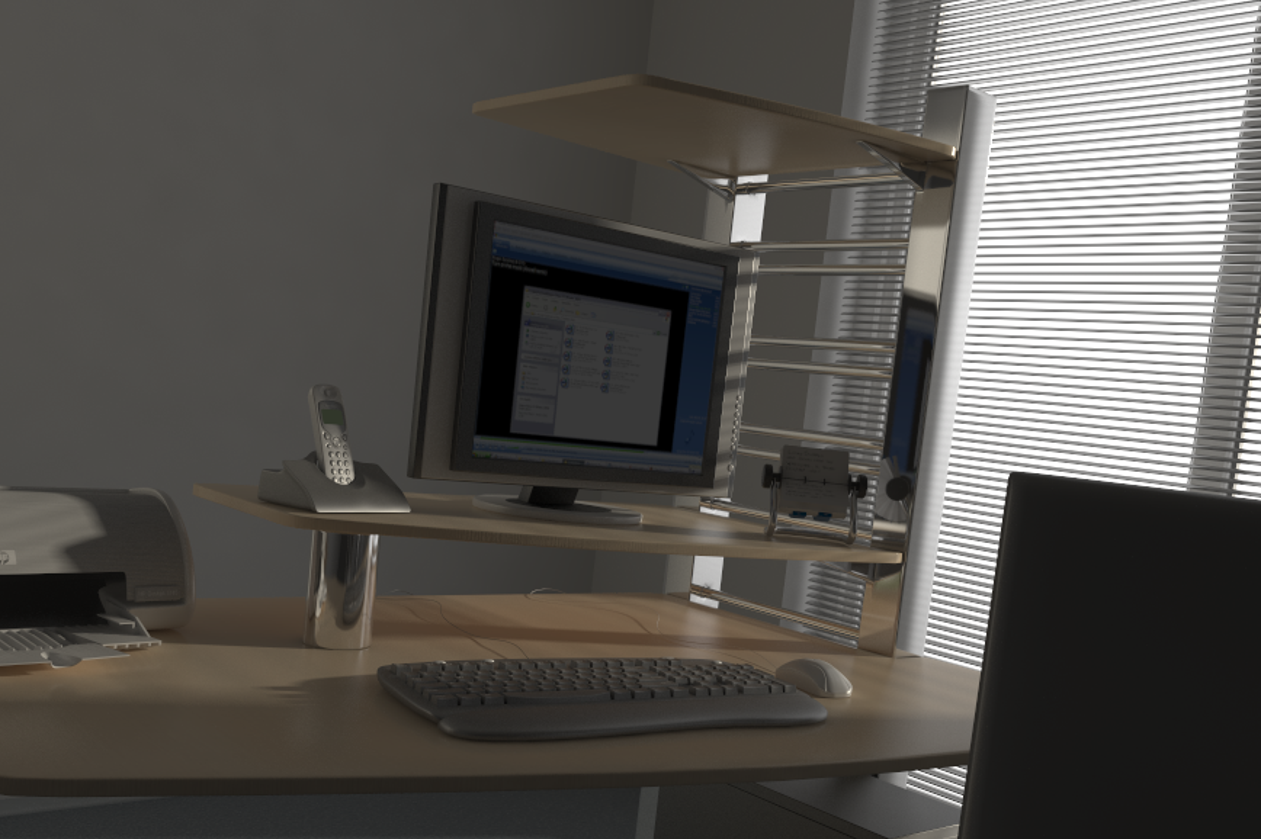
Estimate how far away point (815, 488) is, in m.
1.86
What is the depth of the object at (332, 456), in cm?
160.3
